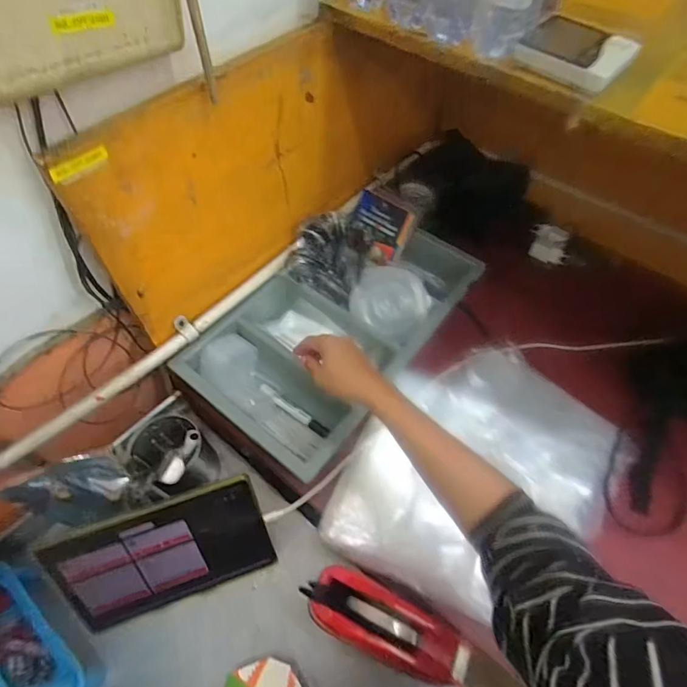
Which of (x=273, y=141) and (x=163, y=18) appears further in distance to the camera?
(x=273, y=141)

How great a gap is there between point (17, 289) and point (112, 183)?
162 mm

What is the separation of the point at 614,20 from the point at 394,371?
1.885 ft

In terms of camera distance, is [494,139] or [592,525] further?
[494,139]

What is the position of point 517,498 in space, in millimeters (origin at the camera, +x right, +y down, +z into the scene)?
(169, 151, 419)

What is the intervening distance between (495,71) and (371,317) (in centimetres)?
39.0

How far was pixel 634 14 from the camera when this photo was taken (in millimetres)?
579

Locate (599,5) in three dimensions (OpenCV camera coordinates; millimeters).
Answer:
(360, -474, 604)

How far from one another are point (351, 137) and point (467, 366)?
44.9cm

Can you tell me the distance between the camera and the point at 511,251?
1.068 m

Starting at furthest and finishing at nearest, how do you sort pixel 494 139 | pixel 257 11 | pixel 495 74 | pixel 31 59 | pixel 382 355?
pixel 494 139 > pixel 382 355 > pixel 257 11 > pixel 495 74 > pixel 31 59

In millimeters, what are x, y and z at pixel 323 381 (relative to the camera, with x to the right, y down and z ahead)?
(-25, 46, 522)

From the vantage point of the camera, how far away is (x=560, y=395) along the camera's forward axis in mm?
693

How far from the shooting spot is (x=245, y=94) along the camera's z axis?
0.525 m

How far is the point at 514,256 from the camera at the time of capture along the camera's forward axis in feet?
3.507

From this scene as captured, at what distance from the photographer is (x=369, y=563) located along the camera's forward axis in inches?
22.73

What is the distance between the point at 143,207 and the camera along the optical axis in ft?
1.623

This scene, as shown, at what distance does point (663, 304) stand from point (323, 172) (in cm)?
71.4

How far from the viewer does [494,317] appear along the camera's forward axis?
1.158 meters

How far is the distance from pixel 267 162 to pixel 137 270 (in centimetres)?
23.9

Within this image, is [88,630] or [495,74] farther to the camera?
[88,630]

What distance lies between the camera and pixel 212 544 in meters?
0.567

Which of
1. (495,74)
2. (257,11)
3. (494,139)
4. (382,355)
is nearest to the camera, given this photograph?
(495,74)
